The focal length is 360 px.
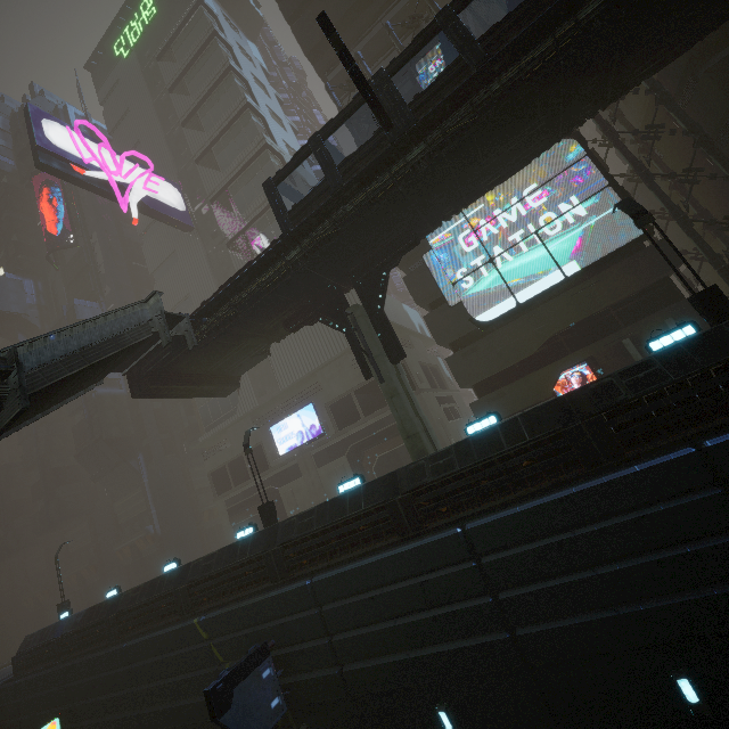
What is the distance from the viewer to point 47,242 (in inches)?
2235

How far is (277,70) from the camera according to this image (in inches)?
2699

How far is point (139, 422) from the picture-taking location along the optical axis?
1692 inches

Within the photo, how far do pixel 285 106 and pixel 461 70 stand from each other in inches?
2661

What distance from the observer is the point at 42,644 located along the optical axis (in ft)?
72.1

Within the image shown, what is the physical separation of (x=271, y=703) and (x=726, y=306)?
1849cm

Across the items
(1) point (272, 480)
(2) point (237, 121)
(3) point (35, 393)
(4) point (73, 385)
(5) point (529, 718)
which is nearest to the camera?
(5) point (529, 718)

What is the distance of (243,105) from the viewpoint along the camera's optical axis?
38156 millimetres

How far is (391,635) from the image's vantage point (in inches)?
444

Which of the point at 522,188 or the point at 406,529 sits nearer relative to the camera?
the point at 406,529

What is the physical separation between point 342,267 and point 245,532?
13.2 meters

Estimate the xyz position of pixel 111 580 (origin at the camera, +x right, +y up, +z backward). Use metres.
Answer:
(-30.01, -25.56, -43.16)

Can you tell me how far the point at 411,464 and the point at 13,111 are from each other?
95.2 meters

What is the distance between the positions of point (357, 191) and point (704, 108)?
744 inches

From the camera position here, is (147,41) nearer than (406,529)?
No

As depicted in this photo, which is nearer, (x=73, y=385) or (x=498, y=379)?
(x=73, y=385)

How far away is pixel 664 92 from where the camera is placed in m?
18.2

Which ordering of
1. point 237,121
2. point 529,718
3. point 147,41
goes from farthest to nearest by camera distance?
point 147,41, point 237,121, point 529,718

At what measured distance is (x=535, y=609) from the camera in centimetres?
951

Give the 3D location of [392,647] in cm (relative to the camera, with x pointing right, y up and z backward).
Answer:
(86, -872, -1123)

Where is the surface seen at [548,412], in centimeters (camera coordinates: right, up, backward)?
(531, -140, -1053)

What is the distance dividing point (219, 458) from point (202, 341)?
876 inches

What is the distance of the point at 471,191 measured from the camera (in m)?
15.6
